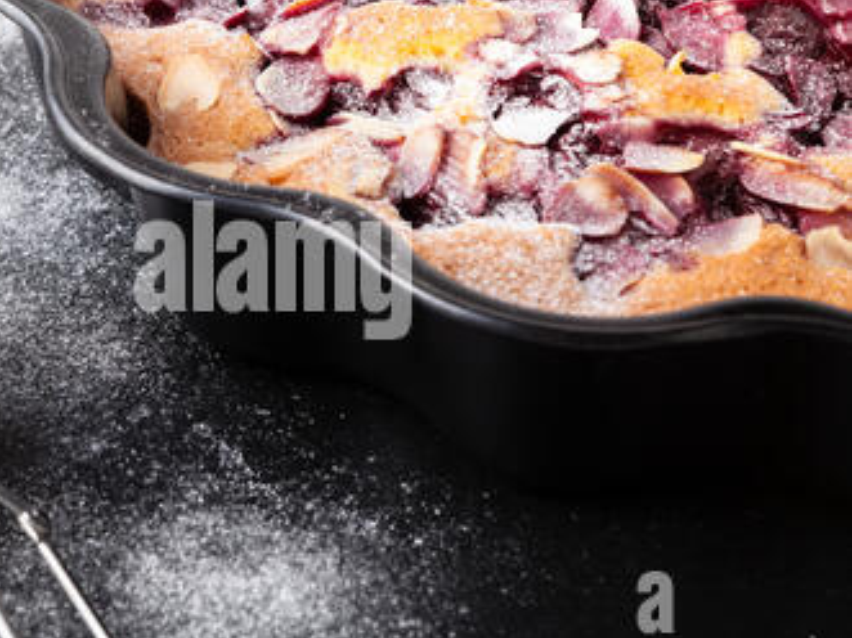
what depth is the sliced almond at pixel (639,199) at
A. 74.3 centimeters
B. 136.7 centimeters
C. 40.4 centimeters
C
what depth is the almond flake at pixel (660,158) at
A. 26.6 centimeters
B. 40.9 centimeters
B
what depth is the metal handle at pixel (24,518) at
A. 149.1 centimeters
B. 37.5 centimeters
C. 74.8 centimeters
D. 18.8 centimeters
B
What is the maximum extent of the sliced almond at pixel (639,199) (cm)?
2.0 centimeters
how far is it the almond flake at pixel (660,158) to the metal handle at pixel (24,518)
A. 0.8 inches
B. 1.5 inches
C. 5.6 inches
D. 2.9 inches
C
